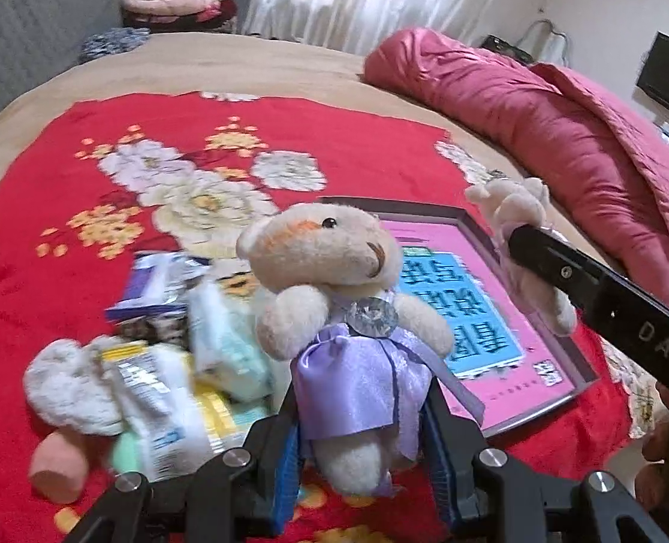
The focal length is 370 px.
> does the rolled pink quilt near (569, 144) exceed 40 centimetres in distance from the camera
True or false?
true
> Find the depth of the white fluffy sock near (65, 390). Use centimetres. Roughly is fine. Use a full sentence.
Looking through the camera, the white fluffy sock near (65, 390) is about 18 centimetres away.
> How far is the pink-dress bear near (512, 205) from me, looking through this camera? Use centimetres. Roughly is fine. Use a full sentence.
Measured from the camera, the pink-dress bear near (512, 205) is 16 centimetres away.
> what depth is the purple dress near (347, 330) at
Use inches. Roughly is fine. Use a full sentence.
The distance between the lens and the purple dress near (347, 330) is 4 inches.
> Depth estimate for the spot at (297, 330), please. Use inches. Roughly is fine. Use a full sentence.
The spot at (297, 330) has a depth from the camera of 4 inches.
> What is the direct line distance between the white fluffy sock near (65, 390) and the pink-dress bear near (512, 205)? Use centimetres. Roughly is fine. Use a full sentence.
Measured point to point, the white fluffy sock near (65, 390) and the pink-dress bear near (512, 205) are 28 centimetres apart.
